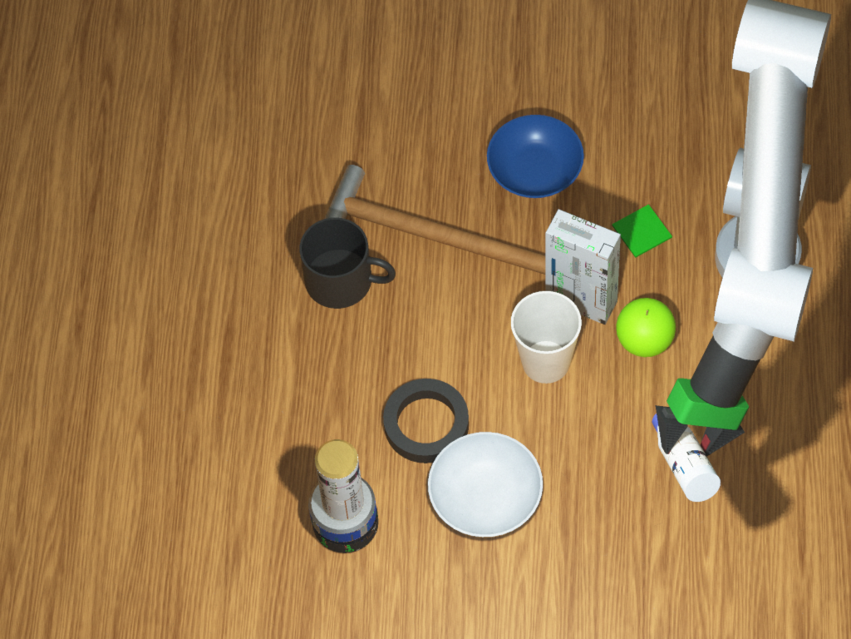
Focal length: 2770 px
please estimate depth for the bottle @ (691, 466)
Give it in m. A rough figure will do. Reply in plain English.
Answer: The depth of the bottle @ (691, 466) is 3.2 m.
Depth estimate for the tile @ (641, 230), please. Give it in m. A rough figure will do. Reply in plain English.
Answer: The tile @ (641, 230) appears at a camera distance of 3.7 m.
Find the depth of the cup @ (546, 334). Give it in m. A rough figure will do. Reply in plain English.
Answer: Looking through the camera, the cup @ (546, 334) is about 3.7 m away.
